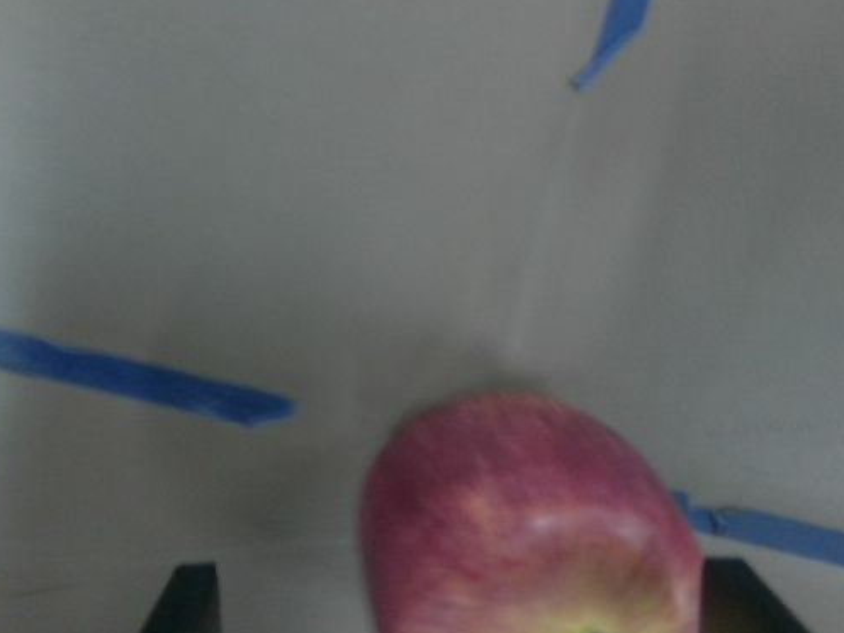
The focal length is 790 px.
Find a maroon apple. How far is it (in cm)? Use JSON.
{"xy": [534, 559], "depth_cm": 14.6}
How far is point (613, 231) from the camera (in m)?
0.202
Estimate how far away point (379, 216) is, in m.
0.197
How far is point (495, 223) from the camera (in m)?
0.200
